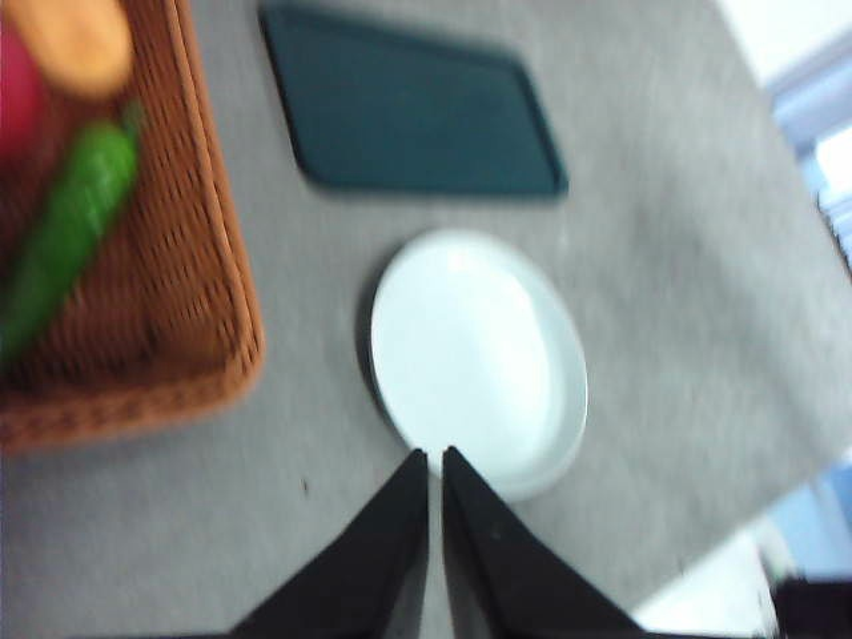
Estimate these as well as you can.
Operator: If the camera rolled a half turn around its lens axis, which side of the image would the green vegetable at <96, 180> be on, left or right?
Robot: right
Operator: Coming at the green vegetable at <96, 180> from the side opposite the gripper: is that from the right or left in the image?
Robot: left
